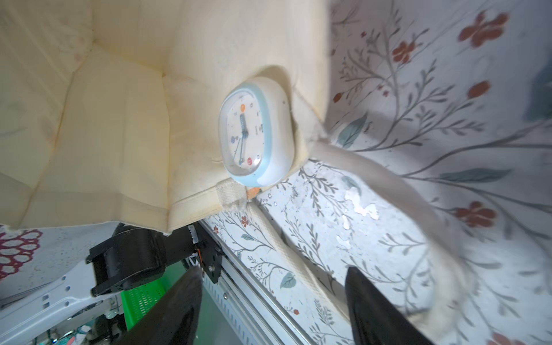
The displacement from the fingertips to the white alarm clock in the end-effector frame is 0.6 inches to the left, 1.7 inches up and 3.1 inches forward.
